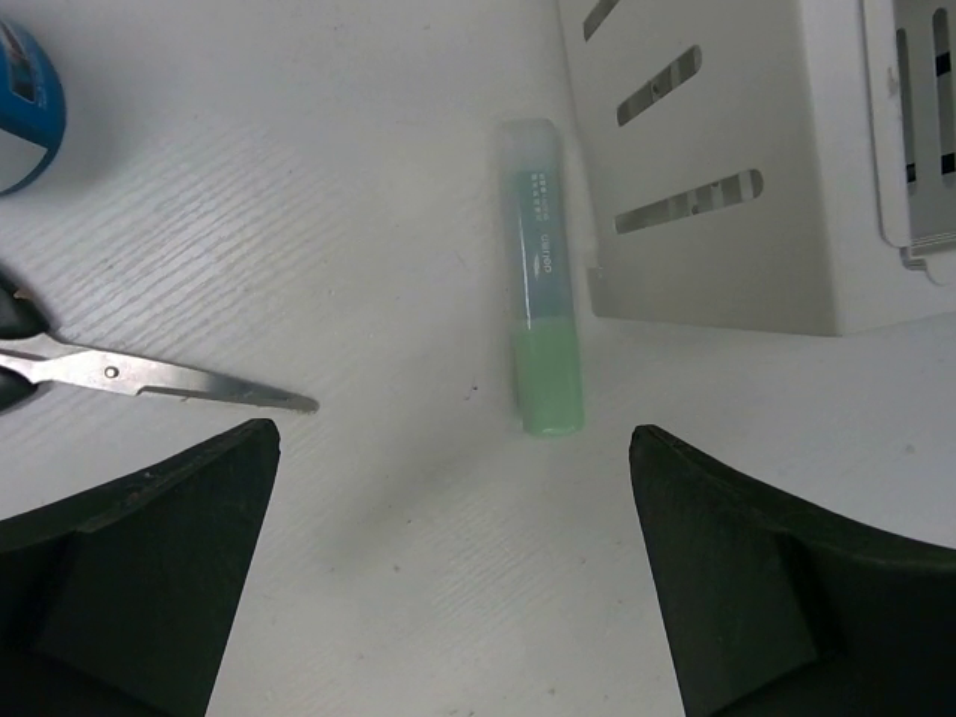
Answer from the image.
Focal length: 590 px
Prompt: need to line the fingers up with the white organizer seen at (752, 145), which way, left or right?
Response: right

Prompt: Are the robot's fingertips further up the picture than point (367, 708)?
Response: yes

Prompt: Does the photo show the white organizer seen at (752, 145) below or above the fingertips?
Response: above

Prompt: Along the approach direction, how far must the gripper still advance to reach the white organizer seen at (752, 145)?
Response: roughly 3.0cm

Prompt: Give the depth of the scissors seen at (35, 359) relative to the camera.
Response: roughly 20.3cm

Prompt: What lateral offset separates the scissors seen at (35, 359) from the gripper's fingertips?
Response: left by 14.8cm

